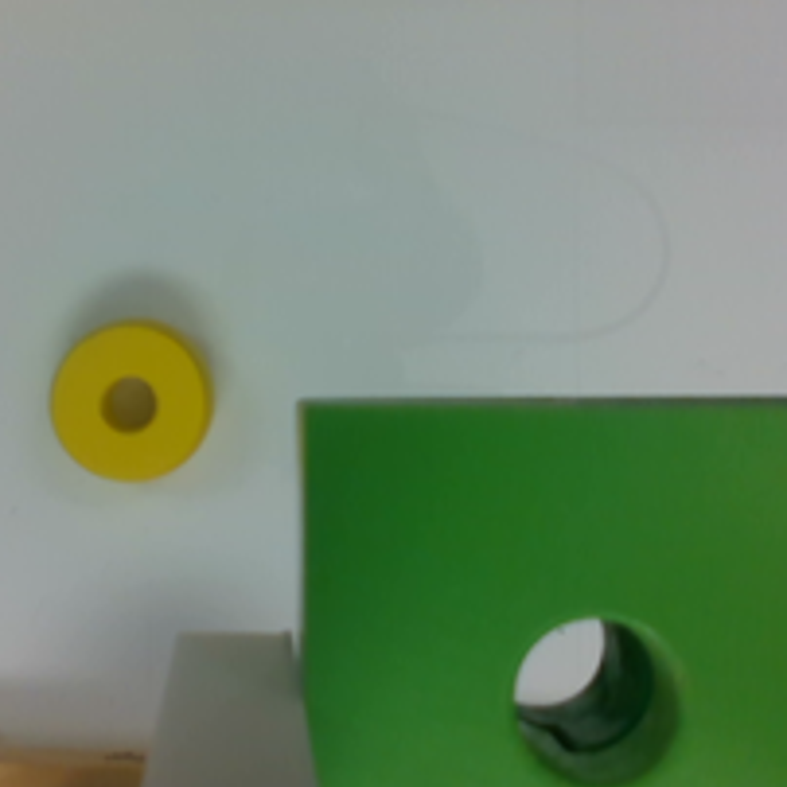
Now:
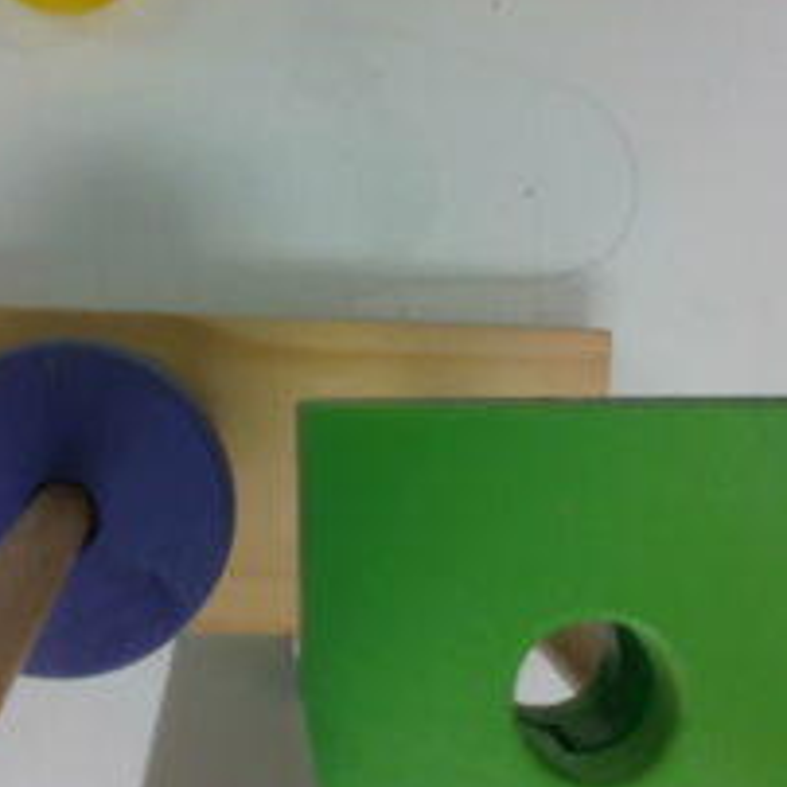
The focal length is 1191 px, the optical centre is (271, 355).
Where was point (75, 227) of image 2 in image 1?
[142, 667]
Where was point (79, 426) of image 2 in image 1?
out of view
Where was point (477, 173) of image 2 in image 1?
hidden
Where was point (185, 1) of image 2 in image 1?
[244, 461]
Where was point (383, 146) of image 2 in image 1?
hidden
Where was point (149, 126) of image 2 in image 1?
[212, 573]
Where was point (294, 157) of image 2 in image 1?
hidden
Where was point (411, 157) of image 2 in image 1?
hidden
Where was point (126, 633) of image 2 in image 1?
out of view
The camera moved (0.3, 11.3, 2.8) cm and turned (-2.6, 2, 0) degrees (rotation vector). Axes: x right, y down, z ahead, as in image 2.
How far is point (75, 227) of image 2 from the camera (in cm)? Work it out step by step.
Same point in image 1: (142, 667)
Lens distortion: small
With the camera's turn undone = (142, 667) rotated by (2.6, -2, 0) degrees = (101, 611)
Shift in y = 611 - 227 = 384 px
Pixels from centre = 611 - 355 = 256 px
Depth = (focal length × move down - pixels from centre × move ahead) / shift = (1191 × 11.3 - 256 × 2.8) / 384 = (13458.3 - 716.8) / 384 = 12741.5 / 384 = 33.2 cm
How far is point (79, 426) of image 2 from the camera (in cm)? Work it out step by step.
Same point in image 1: out of view, so can't triangulate
Estimated depth ≈ 26.7 cm
